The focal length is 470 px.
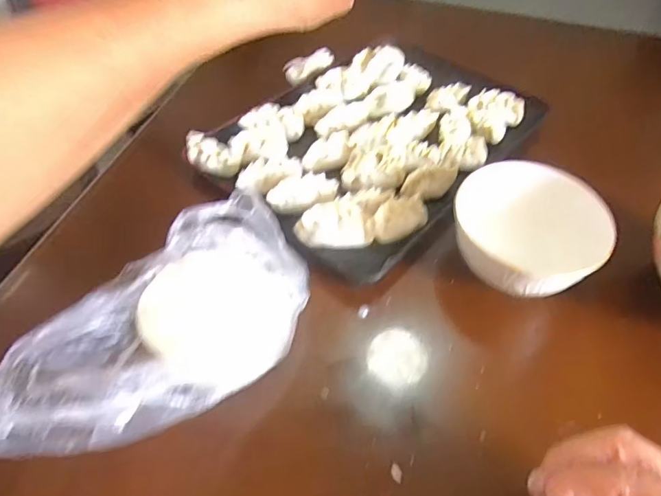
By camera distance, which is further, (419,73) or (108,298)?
(419,73)

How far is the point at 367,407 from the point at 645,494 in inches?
7.16

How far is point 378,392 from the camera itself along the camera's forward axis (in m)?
0.34

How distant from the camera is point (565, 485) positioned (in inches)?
8.19

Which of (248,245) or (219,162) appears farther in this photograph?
(219,162)

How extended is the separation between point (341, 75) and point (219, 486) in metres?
0.41

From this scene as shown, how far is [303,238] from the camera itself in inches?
15.20

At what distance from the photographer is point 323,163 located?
0.45m

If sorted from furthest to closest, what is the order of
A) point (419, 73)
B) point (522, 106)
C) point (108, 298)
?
point (419, 73) > point (522, 106) > point (108, 298)

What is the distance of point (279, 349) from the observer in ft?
1.03

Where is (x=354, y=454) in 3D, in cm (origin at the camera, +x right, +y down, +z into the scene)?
(1.7, 14.1, 32.3)

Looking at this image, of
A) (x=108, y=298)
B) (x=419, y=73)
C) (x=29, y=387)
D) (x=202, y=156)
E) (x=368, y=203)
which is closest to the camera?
(x=29, y=387)

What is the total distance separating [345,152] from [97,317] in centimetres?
25.5

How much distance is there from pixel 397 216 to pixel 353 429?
166 millimetres

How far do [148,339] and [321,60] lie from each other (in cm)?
38.3

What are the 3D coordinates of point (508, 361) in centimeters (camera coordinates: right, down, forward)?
(14.8, 9.3, 38.5)

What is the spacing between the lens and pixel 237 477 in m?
0.30

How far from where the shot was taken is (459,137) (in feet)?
1.55

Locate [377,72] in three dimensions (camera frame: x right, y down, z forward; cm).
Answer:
(5.2, -19.6, 52.7)

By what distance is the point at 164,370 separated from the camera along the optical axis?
0.28m

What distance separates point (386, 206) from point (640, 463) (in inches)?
9.31

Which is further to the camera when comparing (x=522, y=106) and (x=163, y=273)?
(x=522, y=106)

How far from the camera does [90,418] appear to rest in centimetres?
23.4
